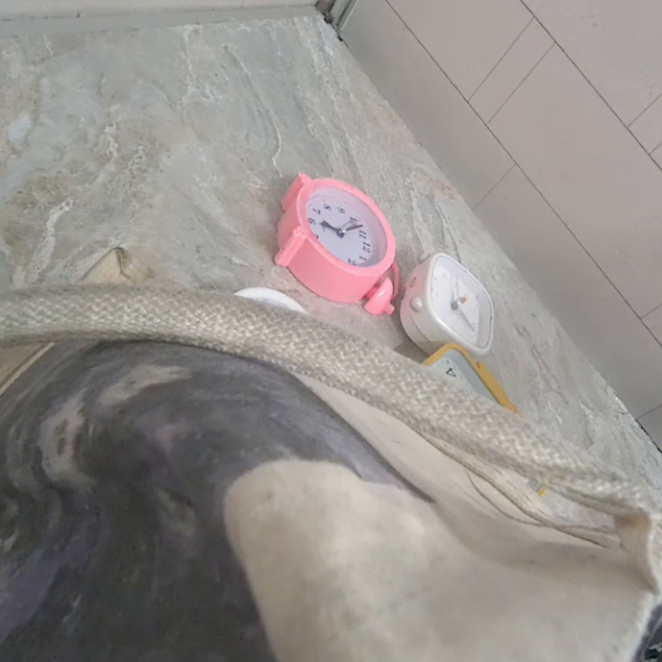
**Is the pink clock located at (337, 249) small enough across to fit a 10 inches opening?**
Yes.

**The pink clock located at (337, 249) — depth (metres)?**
About 0.567 metres.

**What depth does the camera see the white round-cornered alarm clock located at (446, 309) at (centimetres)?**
About 59.6 centimetres.

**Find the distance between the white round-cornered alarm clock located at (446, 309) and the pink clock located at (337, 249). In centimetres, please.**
About 11.4 centimetres.

